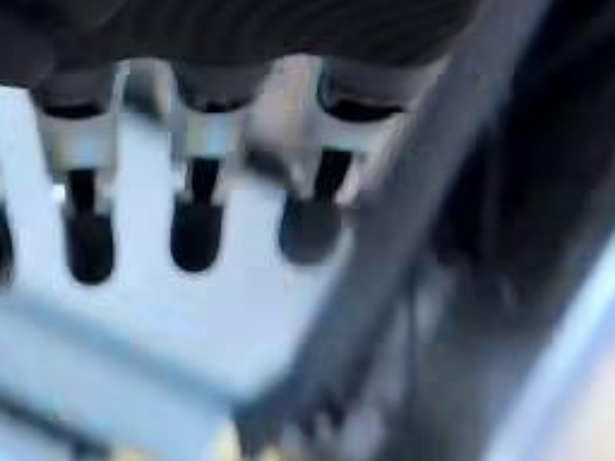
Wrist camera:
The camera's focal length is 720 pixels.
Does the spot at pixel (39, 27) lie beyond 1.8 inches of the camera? Yes
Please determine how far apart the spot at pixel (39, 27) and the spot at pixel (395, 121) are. About 2.2 inches, straight-line.
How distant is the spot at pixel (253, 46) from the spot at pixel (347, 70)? Just about 0.6 inches.
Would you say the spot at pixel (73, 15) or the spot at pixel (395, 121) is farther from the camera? Looks like the spot at pixel (395, 121).
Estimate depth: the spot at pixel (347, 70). I'd estimate 3.9 inches.
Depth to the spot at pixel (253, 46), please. It's about 3.6 inches away.
